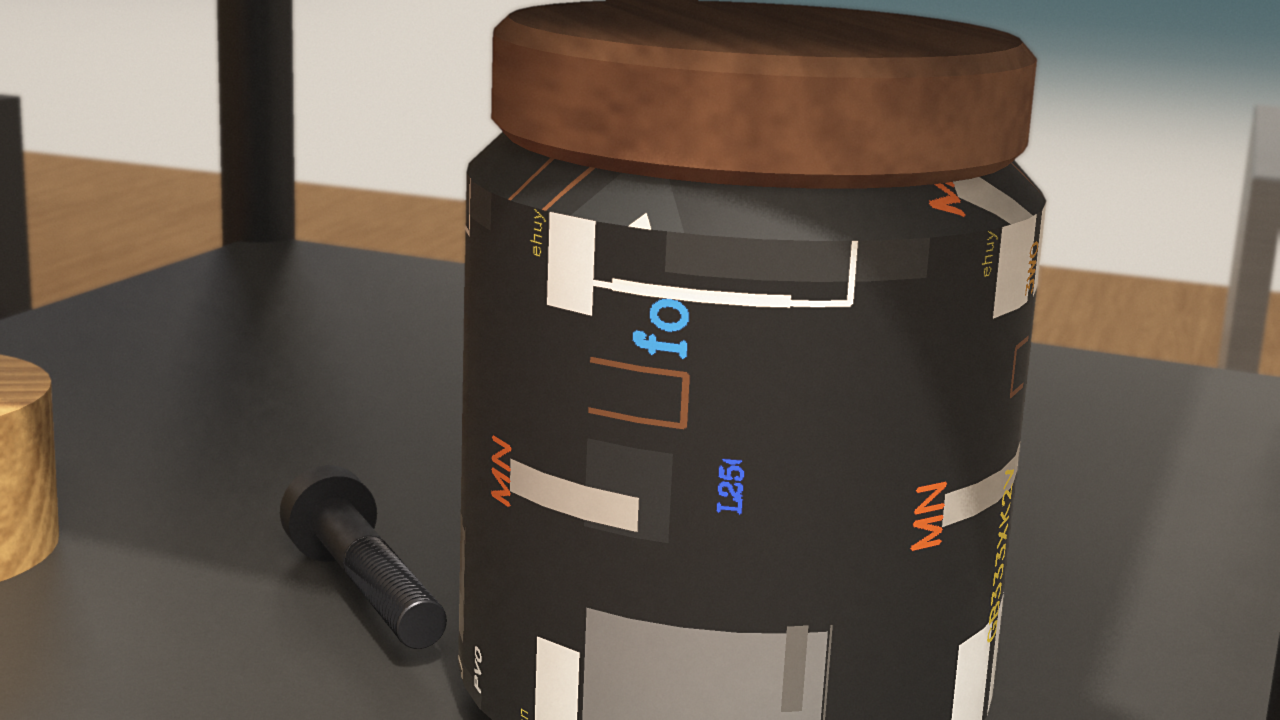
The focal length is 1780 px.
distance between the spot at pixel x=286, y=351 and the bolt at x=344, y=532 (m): 0.140
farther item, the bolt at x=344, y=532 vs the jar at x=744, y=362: bolt
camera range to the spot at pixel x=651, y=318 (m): 0.206
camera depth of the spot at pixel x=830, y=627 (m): 0.215
